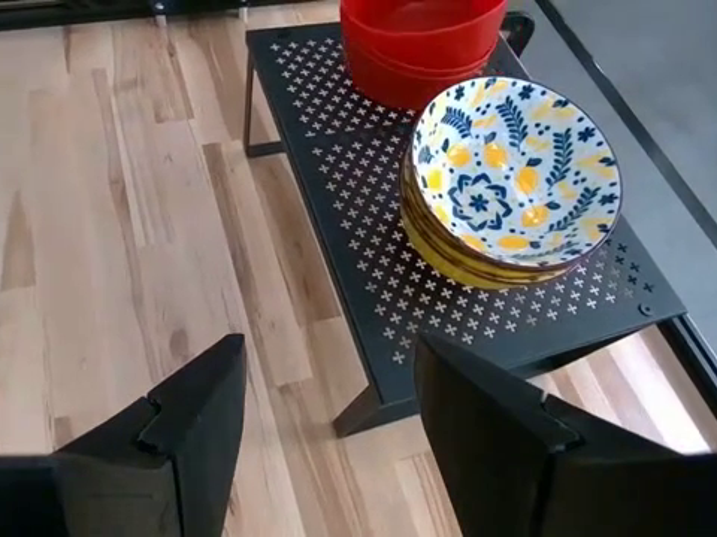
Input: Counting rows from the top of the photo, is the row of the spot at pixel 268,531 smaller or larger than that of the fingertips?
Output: larger
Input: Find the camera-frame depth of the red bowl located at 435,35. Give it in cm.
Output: 32.9 centimetres
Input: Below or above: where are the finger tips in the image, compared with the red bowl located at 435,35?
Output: below
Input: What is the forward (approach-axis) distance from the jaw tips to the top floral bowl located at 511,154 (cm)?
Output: 22.2 centimetres
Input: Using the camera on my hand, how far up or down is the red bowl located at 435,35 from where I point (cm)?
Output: 9.2 centimetres up
